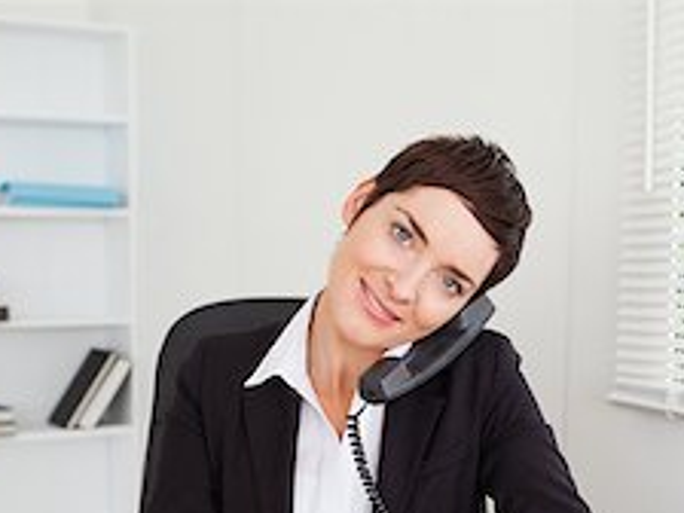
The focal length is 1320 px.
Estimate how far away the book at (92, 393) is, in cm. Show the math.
Endpoints: (116, 349), (72, 429)
Real size ≈ 25.6 cm
Size in pixels = sqrt((116 - 72)^2 + (429 - 349)^2) = 91 px
Distance = focal length * real size / size in pixels = 1320 * 25.6 / 91 = 371.3 cm
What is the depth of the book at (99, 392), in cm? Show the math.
Endpoints: (125, 356), (83, 429)
Real size ≈ 23.8 cm
Size in pixels = sqrt((125 - 83)^2 + (429 - 356)^2) = 84 px
Distance = focal length * real size / size in pixels = 1320 * 23.8 / 84 = 374.0 cm
